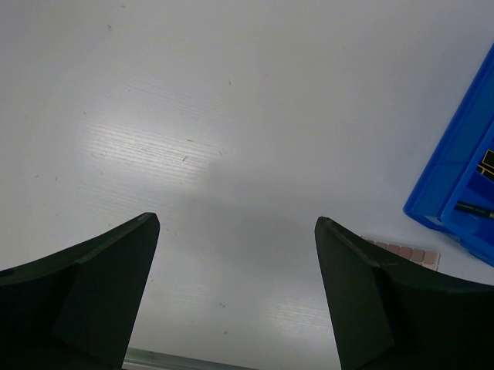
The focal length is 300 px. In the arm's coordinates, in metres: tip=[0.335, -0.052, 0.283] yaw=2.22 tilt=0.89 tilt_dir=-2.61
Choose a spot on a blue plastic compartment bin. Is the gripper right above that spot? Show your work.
Blue plastic compartment bin: pixel (450, 180)
Where the gripper would land: (213, 198)
Offset right in the picture ~ 0.306 m
Offset up in the picture ~ 0.028 m
Picture right, in the arm's axes = (cos(yaw), sin(yaw)) = (cos(2.22), sin(2.22)) = (-0.605, 0.797)
Picture up, in the arm's axes = (-sin(yaw), cos(yaw)) = (-0.797, -0.605)
Move = offset right * picture right + offset up * picture up = 0.306 * (-0.605, 0.797) + 0.028 * (-0.797, -0.605) = (-0.207, 0.227) m
Target = tip + move = (0.335, -0.052) + (-0.207, 0.227) = (0.128, 0.175) m
Distance to move = sqrt((-0.207)**2 + 0.227**2) = 0.307 m
Lined up (within 0.02 m)? 0.307 >= 0.02, so no
